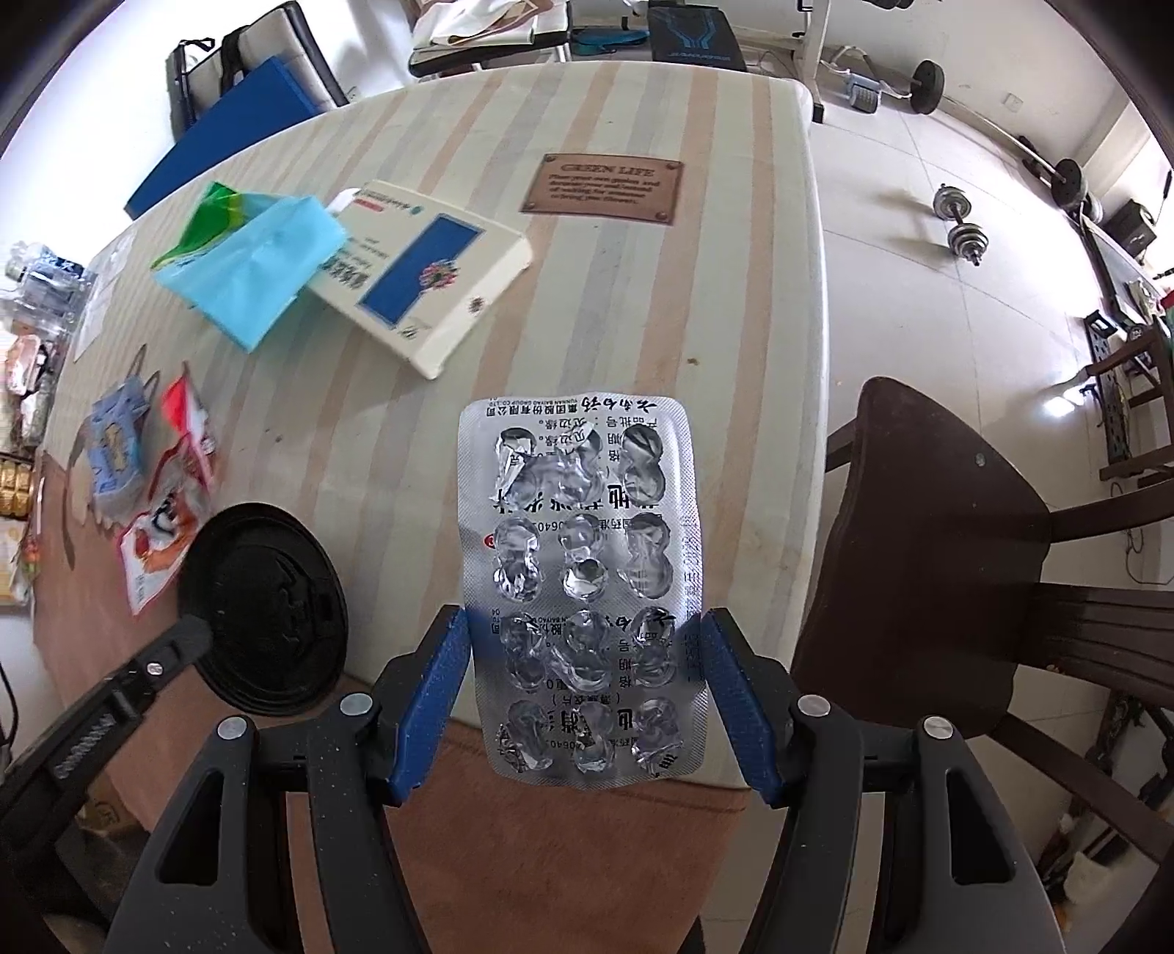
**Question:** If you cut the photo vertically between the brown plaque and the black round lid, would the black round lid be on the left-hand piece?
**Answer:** yes

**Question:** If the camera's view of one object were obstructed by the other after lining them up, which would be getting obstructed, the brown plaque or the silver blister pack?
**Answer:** the brown plaque

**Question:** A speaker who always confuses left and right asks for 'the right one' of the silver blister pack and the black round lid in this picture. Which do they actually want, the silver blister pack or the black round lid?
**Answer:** the black round lid

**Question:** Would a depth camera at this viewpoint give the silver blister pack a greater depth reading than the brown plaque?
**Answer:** no

